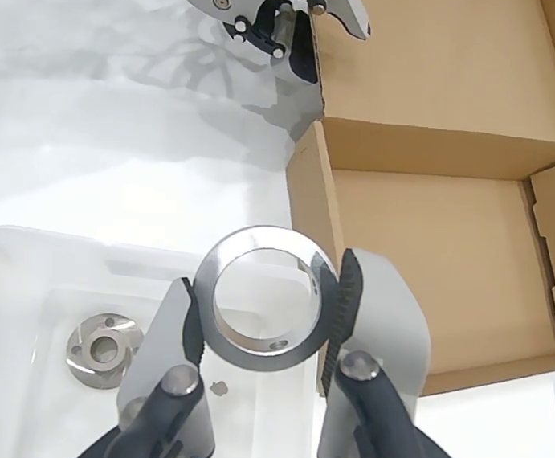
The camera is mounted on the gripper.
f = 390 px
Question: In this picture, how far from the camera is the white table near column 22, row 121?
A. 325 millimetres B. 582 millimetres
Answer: A

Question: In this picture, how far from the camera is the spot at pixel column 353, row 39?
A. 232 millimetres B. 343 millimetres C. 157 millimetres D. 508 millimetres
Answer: B

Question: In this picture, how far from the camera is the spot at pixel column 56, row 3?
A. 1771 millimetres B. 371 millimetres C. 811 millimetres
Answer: B

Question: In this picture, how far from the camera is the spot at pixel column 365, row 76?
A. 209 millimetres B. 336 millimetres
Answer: B

